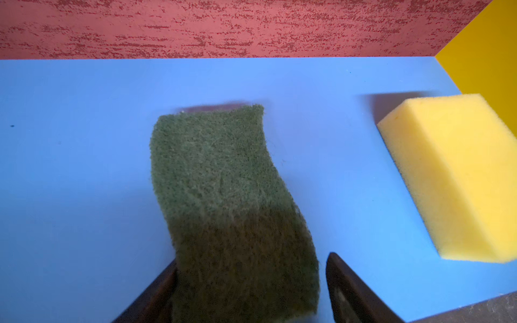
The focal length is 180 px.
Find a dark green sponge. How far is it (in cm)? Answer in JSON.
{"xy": [224, 182], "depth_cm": 10.0}
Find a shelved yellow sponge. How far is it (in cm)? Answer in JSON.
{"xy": [453, 179], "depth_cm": 10.9}
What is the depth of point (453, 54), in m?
0.189
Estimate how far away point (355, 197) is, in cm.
12.7
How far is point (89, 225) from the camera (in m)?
0.103
